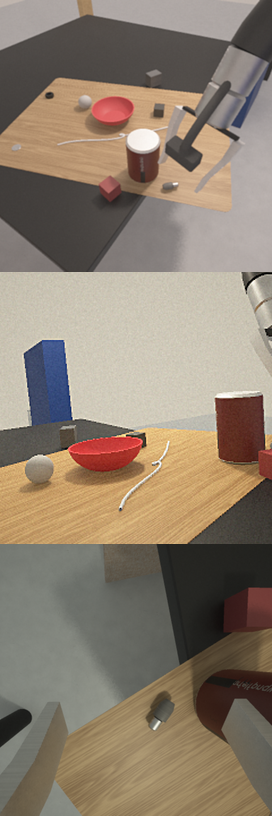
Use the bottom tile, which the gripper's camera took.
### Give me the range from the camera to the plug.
18.4 cm

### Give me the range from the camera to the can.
11.9 cm

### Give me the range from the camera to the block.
16.3 cm

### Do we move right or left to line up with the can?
right

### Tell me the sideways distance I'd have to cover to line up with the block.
10.6 cm to the right

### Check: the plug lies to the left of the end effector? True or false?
false

